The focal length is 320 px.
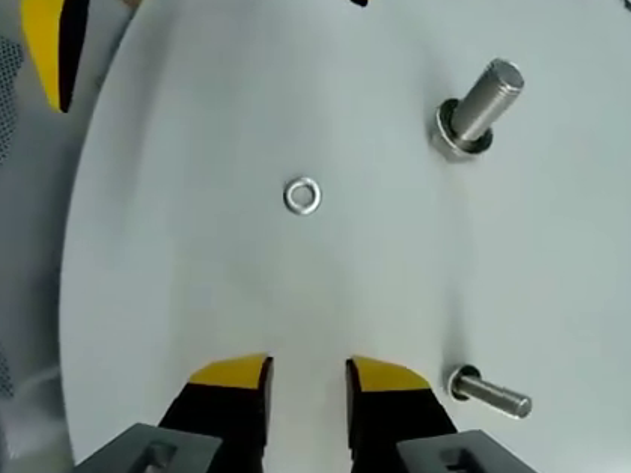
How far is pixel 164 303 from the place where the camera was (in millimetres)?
146

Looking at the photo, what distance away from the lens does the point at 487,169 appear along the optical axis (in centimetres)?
16.9

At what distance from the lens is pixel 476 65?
0.186 m

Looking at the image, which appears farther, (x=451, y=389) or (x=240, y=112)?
(x=240, y=112)

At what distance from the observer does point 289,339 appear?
0.479ft

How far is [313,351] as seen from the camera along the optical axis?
145 millimetres

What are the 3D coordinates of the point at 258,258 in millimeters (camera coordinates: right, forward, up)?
(-28, 153, -11)

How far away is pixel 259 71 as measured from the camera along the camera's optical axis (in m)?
0.175

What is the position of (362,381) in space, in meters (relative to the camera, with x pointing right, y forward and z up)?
(0.015, 0.089, -0.044)

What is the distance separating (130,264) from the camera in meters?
0.149

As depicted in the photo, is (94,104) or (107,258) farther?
(94,104)

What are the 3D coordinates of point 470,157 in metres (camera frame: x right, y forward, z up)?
(0.085, 0.156, 0.042)

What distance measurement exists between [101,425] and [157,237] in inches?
4.68

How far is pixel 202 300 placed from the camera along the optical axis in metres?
0.148

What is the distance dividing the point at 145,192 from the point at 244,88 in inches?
3.31

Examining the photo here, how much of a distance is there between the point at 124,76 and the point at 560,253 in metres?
0.316

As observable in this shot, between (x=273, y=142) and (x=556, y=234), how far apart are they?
18.5 centimetres

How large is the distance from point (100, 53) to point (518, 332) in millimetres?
342

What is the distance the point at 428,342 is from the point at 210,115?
17.1cm

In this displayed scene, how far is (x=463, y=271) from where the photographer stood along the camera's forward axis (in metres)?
0.156
